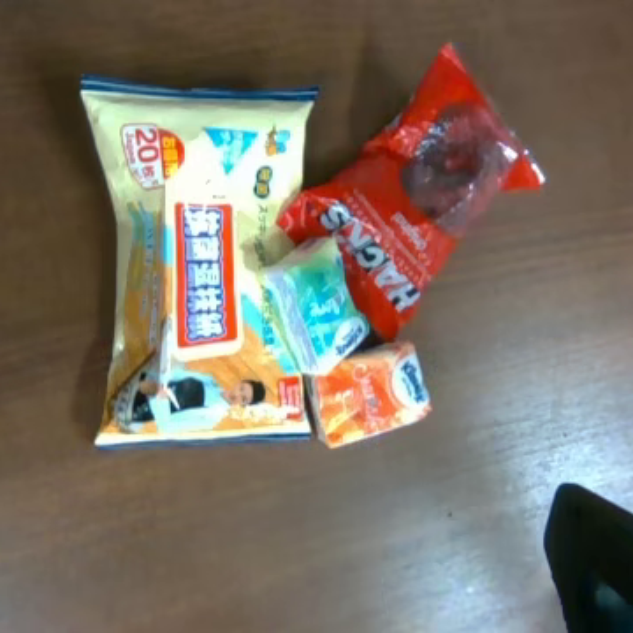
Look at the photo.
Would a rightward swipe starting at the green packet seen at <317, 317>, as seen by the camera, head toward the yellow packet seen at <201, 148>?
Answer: no
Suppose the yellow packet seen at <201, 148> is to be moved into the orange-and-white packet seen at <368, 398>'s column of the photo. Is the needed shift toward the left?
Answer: no
